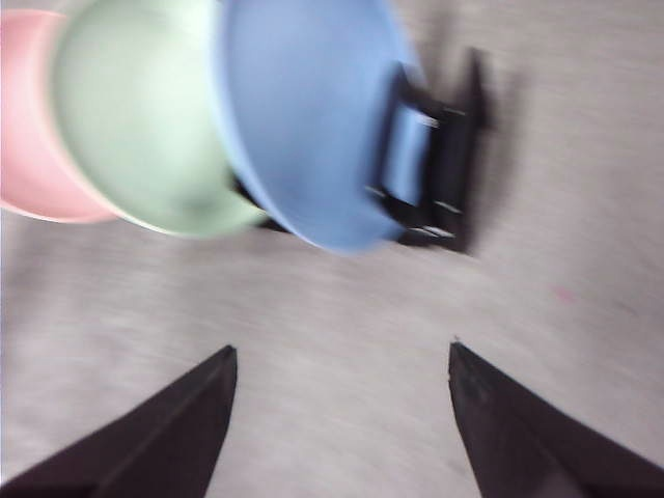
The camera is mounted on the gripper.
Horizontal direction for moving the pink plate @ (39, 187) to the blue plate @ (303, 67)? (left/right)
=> right
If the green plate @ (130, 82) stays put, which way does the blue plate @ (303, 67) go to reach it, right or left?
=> left
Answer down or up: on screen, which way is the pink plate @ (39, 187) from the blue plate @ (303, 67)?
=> down
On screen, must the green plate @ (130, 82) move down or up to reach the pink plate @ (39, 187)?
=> down
